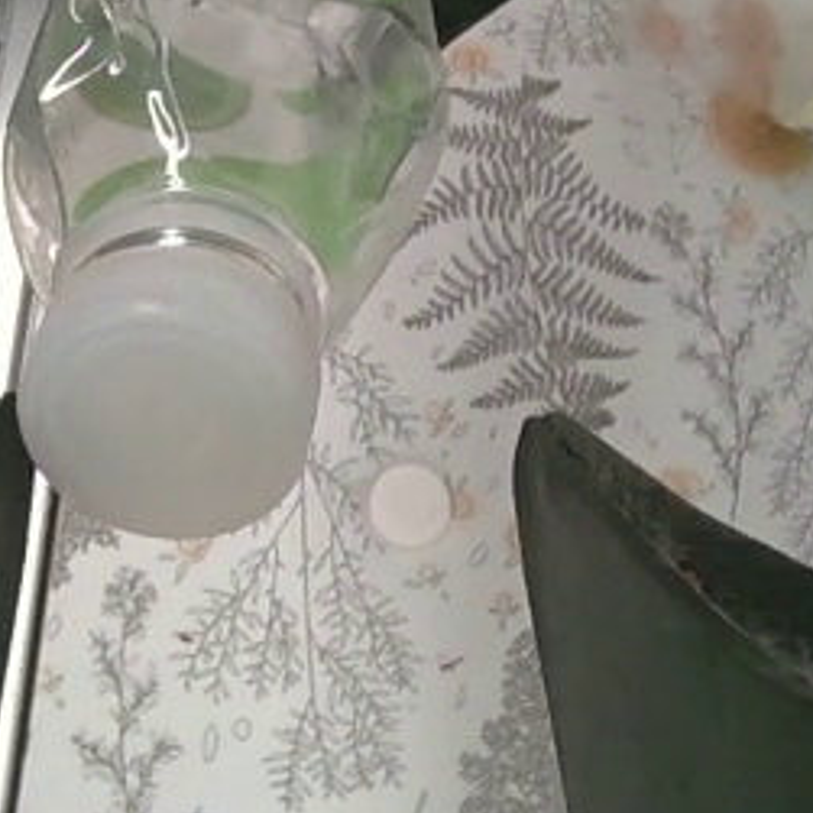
> Which is the shorter object by length in real life, the white cap @ 170,367 or the bottle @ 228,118?
The white cap
> Is the white cap @ 170,367 down or up from the bottle, going by the image?
Down
> With the gripper camera fixed, should the bottle be shifted right or left to centre it horizontally?
Right
